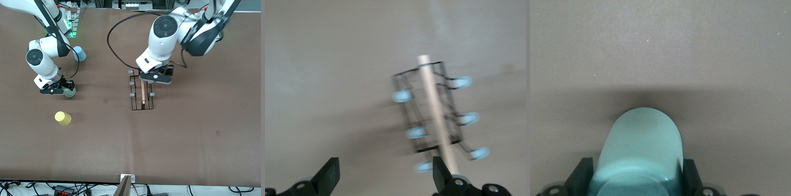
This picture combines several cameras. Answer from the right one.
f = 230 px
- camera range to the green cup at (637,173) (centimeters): 12.8
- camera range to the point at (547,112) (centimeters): 20.7
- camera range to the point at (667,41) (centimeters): 19.7
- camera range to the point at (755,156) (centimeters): 21.3
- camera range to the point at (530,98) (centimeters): 20.4
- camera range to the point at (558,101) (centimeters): 20.5
